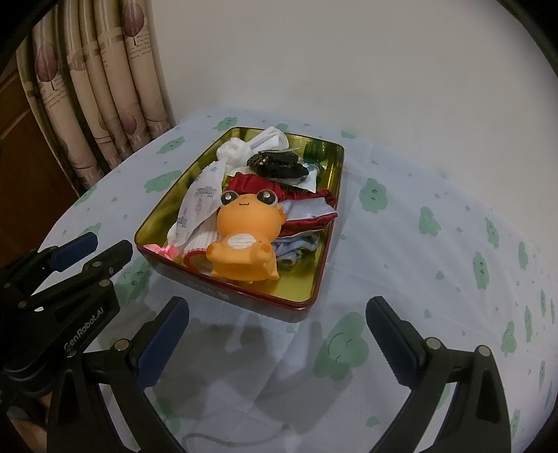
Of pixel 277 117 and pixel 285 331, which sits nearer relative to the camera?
pixel 285 331

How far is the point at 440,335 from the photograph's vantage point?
0.17m

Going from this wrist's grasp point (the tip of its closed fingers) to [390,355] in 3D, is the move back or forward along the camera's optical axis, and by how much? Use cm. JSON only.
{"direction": "back", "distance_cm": 5.6}

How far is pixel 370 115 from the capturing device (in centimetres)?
33.9

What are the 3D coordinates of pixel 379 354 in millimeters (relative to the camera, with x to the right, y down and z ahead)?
(95, 110, 163)

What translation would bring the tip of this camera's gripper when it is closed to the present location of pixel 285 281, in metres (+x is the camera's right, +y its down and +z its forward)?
(0.006, 0.006, 0.076)

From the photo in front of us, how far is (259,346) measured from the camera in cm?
16.9

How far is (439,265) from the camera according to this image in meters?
0.22

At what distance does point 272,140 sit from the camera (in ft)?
0.85

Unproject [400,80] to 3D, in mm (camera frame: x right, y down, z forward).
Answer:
(215, -275, 253)

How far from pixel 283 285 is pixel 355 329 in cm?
8.2

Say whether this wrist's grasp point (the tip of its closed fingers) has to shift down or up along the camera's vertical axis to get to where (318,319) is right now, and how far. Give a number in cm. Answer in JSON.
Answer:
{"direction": "down", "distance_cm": 4.0}

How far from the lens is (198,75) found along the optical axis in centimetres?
44.1

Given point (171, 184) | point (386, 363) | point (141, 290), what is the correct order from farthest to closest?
point (171, 184) > point (141, 290) > point (386, 363)

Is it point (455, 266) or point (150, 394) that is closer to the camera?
point (150, 394)

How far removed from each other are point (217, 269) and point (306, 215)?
0.09 meters

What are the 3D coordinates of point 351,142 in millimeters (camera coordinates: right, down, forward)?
(142, -183, 370)

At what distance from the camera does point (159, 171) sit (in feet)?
1.03

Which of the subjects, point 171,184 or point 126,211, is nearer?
point 126,211

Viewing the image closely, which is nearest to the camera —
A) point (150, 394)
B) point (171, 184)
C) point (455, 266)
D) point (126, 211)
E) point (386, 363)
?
point (150, 394)

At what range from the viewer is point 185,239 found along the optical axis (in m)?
0.18

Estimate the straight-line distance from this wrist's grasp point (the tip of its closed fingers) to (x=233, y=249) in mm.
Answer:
42

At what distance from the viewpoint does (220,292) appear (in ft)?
0.57

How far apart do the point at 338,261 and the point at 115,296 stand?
204 millimetres

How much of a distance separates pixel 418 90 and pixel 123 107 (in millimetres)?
774

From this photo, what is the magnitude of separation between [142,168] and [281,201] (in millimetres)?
294

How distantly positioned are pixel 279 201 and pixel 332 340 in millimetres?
137
